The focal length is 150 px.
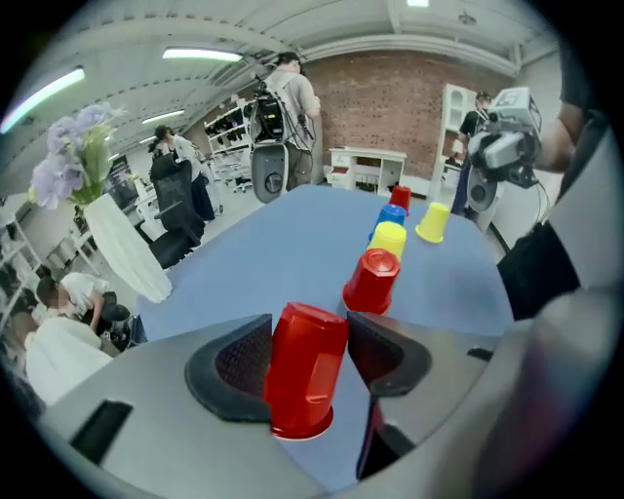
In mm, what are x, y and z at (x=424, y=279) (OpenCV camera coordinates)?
(208, 64, 221)

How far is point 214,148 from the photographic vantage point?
3434 mm

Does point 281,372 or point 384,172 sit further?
point 384,172

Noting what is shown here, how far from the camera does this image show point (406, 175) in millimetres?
2216

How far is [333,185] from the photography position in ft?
8.117

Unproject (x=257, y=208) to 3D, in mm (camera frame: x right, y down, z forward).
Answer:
(-855, -598, 2338)

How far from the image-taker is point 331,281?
239 millimetres

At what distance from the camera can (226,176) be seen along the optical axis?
3501 mm

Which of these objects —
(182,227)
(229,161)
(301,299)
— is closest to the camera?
(301,299)

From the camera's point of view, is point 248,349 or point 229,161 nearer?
point 248,349

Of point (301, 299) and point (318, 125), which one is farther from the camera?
point (318, 125)

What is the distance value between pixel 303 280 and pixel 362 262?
4.52 inches

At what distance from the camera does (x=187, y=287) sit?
231 mm

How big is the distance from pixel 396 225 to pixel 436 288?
5.30 inches

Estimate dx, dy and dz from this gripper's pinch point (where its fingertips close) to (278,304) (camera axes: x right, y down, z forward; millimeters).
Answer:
(-55, 39, 100)

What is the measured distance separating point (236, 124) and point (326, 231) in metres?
3.939

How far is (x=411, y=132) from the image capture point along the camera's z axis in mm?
1768

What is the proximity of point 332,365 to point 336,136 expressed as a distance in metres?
3.229

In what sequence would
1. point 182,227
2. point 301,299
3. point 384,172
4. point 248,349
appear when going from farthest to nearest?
point 384,172, point 182,227, point 301,299, point 248,349

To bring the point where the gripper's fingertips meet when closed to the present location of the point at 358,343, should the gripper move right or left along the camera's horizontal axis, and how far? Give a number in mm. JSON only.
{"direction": "right", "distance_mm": 22}

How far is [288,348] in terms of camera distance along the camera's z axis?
0.247ft

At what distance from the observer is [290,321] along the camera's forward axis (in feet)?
0.269

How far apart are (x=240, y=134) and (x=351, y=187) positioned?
2.806 metres

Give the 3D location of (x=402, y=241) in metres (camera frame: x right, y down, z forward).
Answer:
(0.138, -0.004, 0.197)

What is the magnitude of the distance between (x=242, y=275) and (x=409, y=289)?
0.296 metres

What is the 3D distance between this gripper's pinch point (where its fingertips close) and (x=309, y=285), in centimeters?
12.6

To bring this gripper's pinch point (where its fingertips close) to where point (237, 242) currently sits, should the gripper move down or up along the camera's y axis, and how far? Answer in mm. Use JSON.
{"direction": "up", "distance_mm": 57}
